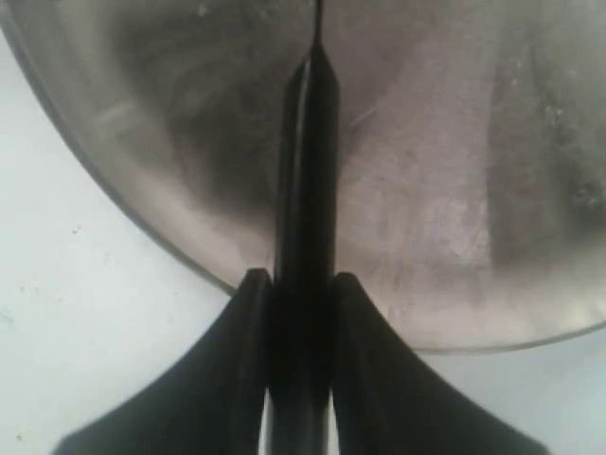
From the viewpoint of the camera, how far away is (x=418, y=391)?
0.229 ft

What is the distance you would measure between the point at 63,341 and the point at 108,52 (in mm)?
97

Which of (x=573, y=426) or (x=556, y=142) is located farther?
(x=573, y=426)

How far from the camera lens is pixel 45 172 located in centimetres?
14.0

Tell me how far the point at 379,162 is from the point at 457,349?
2.81 inches

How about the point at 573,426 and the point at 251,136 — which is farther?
the point at 573,426

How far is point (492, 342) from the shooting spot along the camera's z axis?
15.9cm

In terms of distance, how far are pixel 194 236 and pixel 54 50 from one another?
0.208 ft

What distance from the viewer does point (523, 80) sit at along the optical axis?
13.7 centimetres

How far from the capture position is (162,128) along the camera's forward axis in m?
0.133

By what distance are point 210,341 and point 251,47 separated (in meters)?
0.079

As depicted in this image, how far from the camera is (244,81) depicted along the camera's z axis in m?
0.129

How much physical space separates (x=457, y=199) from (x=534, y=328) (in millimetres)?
53

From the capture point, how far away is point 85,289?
15.3 cm

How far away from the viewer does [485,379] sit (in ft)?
0.606

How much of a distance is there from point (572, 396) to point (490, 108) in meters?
0.134

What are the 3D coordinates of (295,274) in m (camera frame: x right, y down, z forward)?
(-0.001, 0.016, 0.110)

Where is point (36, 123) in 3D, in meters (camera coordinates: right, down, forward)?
(-0.076, -0.024, 0.135)

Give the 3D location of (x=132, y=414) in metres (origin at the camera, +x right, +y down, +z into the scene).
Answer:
(-0.023, 0.028, 0.064)

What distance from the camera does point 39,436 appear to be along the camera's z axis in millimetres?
168
